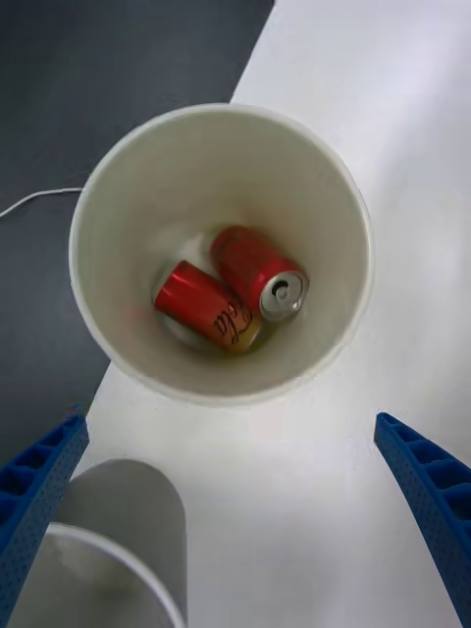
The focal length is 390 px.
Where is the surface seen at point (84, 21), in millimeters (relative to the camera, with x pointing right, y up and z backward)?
(-511, 1011, -1308)

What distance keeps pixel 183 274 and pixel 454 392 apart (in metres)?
0.382

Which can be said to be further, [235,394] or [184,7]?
[184,7]

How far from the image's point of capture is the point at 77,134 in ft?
4.184

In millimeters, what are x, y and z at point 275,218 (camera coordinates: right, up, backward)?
(42, 100, -395)

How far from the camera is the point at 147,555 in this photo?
0.262m

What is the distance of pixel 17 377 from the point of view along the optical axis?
4.056ft

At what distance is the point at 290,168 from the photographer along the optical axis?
0.301 metres

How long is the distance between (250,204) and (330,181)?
0.136 meters

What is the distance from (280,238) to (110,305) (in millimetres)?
203

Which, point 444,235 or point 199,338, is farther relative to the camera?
point 444,235

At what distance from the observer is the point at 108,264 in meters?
0.313

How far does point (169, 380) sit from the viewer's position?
270mm

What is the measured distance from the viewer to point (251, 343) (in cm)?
43.2

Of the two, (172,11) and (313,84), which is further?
(172,11)

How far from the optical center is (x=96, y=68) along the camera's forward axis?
1292 mm

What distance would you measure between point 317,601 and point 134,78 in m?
1.474
